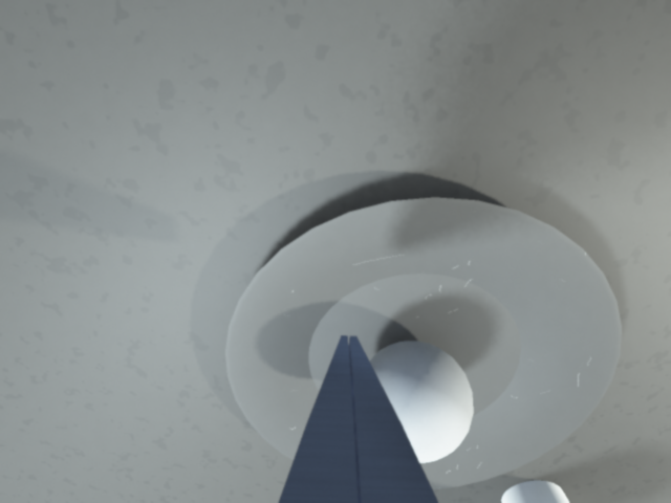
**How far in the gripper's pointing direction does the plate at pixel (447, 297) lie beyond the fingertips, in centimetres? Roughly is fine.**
6 centimetres

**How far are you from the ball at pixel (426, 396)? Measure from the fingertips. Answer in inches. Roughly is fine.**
2 inches

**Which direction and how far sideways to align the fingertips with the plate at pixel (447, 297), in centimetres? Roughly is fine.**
right: 6 centimetres

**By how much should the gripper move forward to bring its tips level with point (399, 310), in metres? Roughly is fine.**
0.06 metres

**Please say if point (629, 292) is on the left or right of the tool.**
right

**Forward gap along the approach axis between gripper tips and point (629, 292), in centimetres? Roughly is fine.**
6 centimetres

